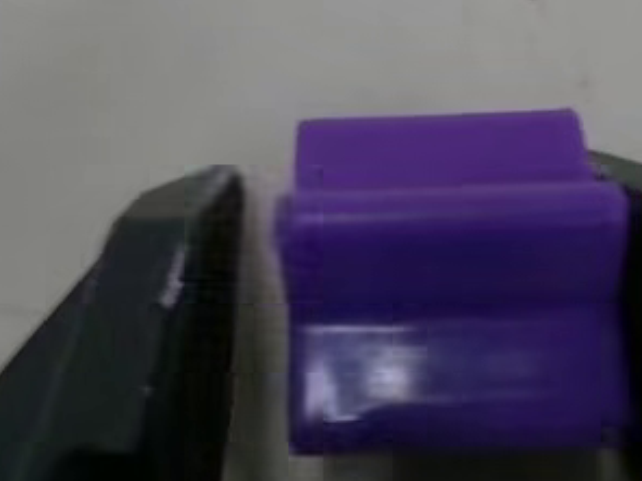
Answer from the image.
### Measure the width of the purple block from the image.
roughly 3.1 centimetres

